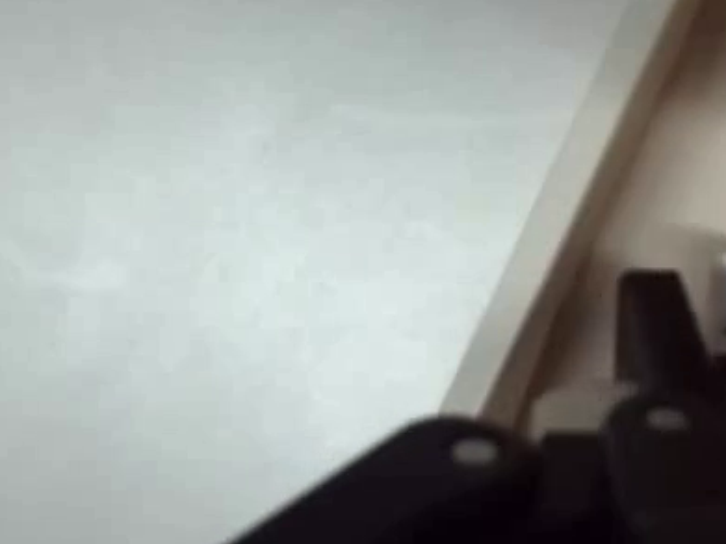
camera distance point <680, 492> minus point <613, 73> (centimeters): -8
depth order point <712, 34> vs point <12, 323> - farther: point <12, 323>
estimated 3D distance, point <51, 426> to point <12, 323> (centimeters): 2
